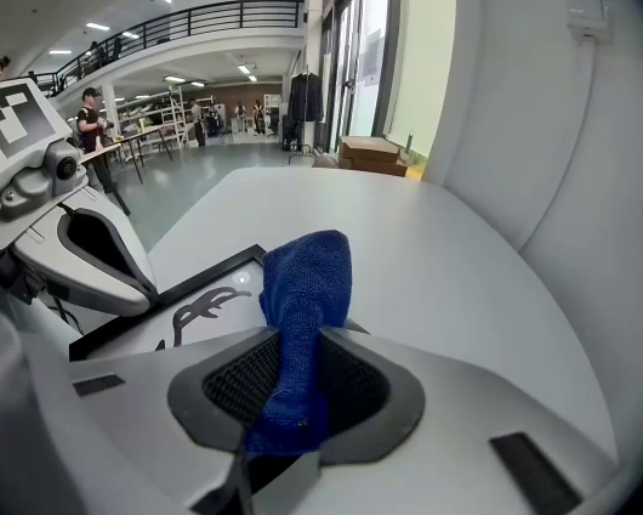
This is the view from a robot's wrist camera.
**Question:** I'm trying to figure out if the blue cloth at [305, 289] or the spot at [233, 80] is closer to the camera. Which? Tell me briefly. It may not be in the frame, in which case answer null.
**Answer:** The nearer one is the blue cloth at [305, 289].

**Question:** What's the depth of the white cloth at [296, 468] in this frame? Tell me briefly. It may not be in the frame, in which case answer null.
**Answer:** null

